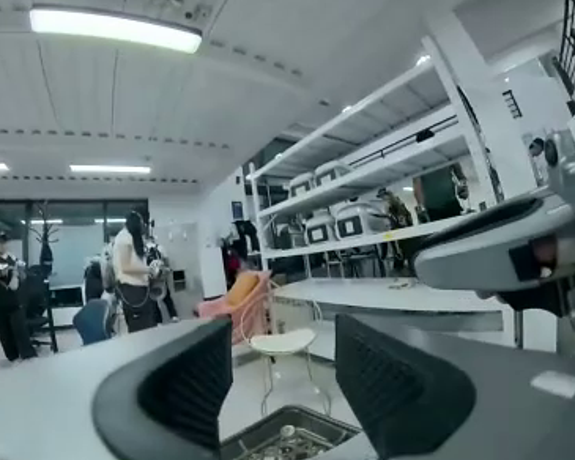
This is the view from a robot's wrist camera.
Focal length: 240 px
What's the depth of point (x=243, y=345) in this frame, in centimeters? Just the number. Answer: 267.7
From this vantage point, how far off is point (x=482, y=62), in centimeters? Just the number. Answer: 108.5
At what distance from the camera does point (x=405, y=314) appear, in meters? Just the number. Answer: 2.077
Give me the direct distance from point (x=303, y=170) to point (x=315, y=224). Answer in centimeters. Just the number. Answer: 74.8
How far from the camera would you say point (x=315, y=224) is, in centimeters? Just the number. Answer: 208.7
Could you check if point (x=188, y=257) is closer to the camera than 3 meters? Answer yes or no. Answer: No
